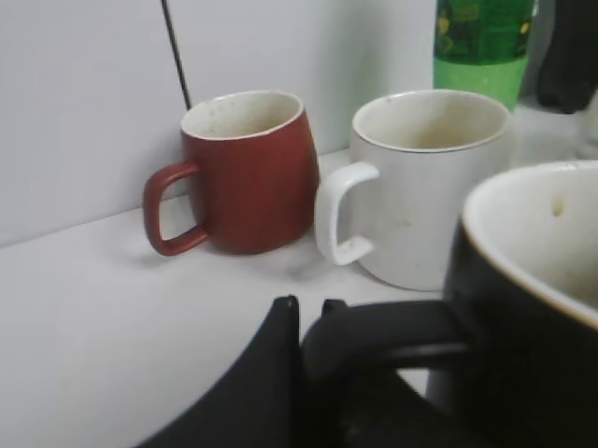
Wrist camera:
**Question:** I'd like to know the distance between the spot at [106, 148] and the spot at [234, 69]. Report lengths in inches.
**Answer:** about 4 inches

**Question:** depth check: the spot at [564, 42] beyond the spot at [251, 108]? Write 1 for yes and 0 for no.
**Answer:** 1

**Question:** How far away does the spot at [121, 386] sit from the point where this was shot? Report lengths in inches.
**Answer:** about 9 inches

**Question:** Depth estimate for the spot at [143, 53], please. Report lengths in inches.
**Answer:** about 13 inches

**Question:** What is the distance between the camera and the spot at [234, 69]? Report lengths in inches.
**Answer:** about 14 inches

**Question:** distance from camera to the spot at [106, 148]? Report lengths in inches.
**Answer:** about 13 inches

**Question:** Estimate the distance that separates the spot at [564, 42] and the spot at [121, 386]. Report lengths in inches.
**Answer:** about 17 inches

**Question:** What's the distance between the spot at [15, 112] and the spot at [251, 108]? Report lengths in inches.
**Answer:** about 6 inches

